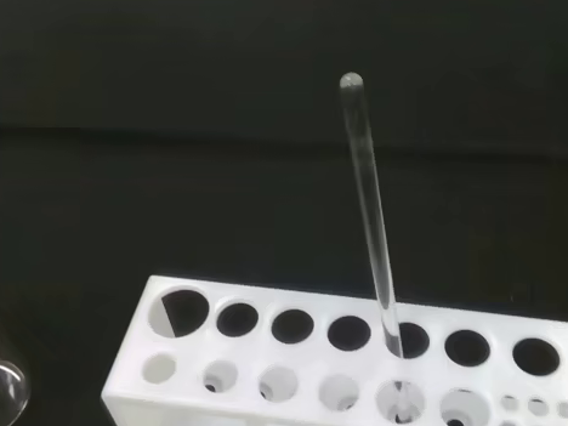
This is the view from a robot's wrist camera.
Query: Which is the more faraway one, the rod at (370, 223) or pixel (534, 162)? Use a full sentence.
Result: Out of the rod at (370, 223) and pixel (534, 162), the one further from the camera is pixel (534, 162).
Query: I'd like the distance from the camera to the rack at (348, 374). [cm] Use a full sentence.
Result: From where the picture was taken, the rack at (348, 374) is about 35.0 cm away.
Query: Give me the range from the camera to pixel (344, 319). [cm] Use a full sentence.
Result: From where the picture was taken, pixel (344, 319) is about 37.5 cm away.
